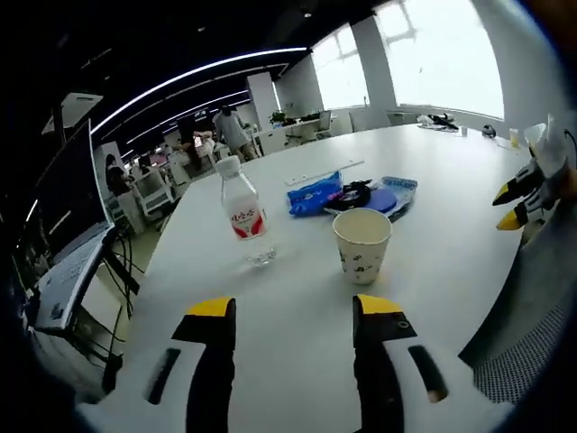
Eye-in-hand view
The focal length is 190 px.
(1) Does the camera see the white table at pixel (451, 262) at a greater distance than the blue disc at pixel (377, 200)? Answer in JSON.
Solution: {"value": false}
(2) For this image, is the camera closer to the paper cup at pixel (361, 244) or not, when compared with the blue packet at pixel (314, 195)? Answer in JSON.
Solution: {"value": true}
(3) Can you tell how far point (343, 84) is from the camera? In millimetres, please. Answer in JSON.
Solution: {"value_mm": 3262}
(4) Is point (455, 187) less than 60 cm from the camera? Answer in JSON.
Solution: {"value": true}
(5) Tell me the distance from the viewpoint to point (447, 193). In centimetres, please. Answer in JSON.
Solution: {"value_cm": 35}
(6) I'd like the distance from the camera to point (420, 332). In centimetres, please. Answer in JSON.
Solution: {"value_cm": 15}
